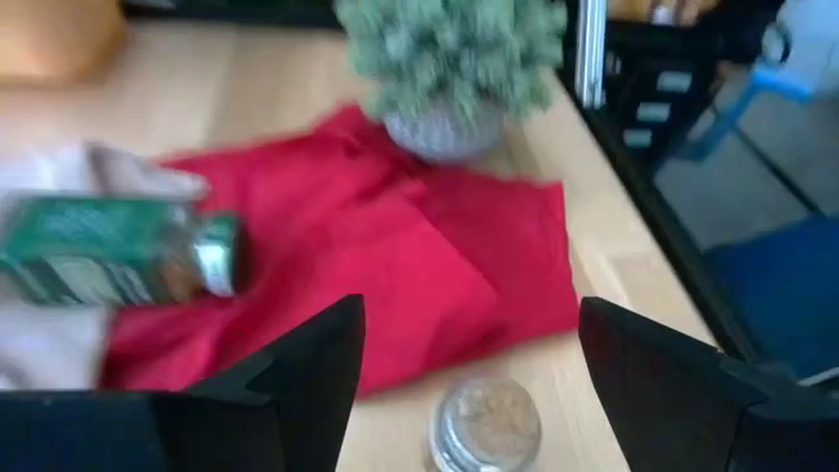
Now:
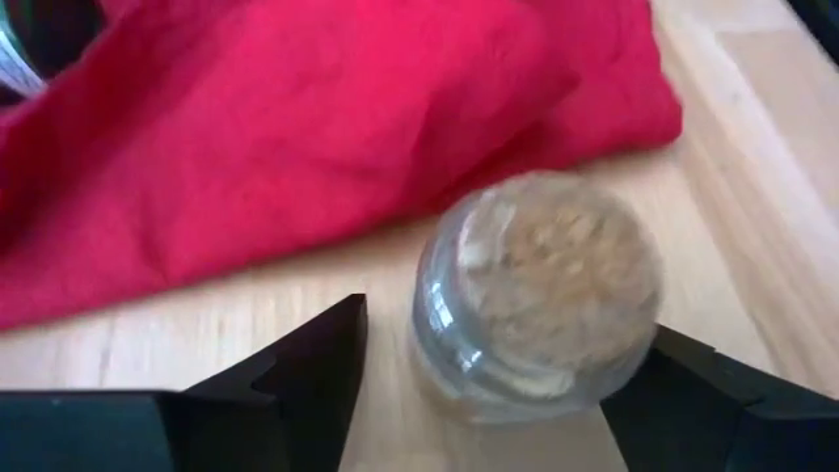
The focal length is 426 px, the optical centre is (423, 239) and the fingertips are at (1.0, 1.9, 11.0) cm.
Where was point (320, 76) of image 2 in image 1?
[379, 299]
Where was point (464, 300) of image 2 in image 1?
[460, 430]
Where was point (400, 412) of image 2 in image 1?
out of view
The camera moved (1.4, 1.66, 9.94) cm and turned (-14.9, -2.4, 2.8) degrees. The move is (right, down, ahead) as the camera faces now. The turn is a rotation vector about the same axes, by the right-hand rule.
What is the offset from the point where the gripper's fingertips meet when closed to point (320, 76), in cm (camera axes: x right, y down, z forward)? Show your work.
Match in image 1: (379, 299)
Lens distortion: small
Corrected for the turn = (379, 299) rotated by (14.9, 2.4, -2.8) degrees = (397, 189)
Shift in y = 189 - 76 = 113 px
Pixels from centre = 189 - 239 = -50 px
Depth = (focal length × move down - pixels from centre × move ahead) / shift = (426 × 1.66 - (-50) × 9.94) / 113 = (707.16 - (-497)) / 113 = 1204.16 / 113 = 10.7 cm
Right of the camera = (x - centre x) × depth / focal length = (320 - 423) × 10.7 / 426 = -2.6 cm
Down from the camera = (y - centre y) × depth / focal length = (76 - 239) × 10.7 / 426 = -4.1 cm
Offset = (right, down, depth) - fingertips = (-2.6, -4.1, 10.7) - (1.0, 1.9, 11.0) = (-3.6, -6.0, -0.3) cm
Between the fingers? no
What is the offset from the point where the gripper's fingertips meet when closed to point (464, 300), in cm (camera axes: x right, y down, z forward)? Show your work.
Match in image 1: (460, 430)
Lens distortion: small, but the shift is too small to rely on once the turn is undone
Depth by eye ≈ 6.4 cm
Right of the camera = (x - centre x) × depth / focal length = (464 - 423) × 6.4 / 426 = 0.6 cm
Down from the camera = (y - centre y) × depth / focal length = (300 - 239) × 6.4 / 426 = 0.9 cm
Offset = (right, down, depth) - fingertips = (0.6, 0.9, 6.4) - (1.0, 1.9, 11.0) = (-0.4, -1.0, -4.6) cm
Between the fingers? no
